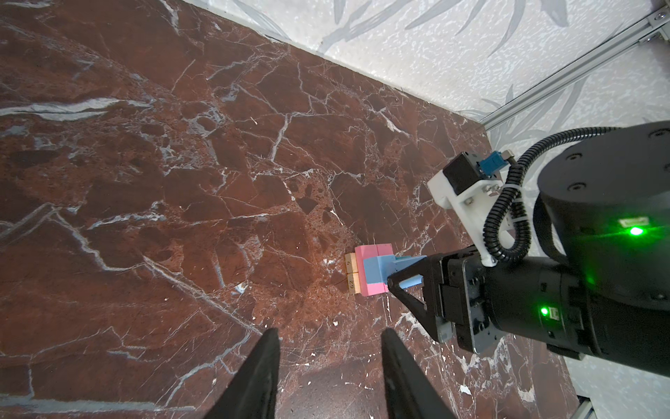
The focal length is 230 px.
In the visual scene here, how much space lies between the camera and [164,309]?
0.704 ft

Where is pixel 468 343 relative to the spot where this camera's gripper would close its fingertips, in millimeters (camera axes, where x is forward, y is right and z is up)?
(82, 102, -43)

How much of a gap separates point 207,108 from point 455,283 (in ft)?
1.057

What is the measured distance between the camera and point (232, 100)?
0.312 metres

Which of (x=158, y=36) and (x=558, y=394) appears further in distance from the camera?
(x=558, y=394)

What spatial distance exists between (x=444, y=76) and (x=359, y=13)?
28.3cm

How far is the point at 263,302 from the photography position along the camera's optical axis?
25.9 cm

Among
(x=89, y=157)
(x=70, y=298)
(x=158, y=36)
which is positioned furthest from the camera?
(x=158, y=36)

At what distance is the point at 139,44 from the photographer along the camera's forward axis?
27.2cm

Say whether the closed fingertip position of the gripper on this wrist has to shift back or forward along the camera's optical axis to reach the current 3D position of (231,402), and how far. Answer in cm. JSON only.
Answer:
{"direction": "back", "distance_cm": 3.3}

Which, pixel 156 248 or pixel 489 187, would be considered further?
pixel 156 248

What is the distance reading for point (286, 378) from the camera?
249 mm

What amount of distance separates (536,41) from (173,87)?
720 millimetres

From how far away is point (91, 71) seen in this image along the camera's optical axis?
0.239 metres

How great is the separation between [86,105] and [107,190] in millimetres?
85

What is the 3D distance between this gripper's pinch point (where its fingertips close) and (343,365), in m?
0.229

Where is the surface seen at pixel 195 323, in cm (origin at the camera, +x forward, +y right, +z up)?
(22.4, -13.1, -10.2)

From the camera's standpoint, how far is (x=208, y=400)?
21.2 centimetres

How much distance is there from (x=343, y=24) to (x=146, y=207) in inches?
16.31

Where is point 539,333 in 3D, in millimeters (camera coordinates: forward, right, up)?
(162, 142, -81)

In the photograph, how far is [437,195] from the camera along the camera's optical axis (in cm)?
22.9

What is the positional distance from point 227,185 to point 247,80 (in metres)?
0.156

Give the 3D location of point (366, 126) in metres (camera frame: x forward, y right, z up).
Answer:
(0.438, 0.060, 0.143)

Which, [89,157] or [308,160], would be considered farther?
[308,160]

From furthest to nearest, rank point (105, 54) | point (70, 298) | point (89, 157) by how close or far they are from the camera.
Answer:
1. point (105, 54)
2. point (89, 157)
3. point (70, 298)

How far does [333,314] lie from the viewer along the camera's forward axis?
0.297 m

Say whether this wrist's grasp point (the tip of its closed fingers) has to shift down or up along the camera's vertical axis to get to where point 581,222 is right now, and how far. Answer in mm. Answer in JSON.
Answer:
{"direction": "up", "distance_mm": 45}
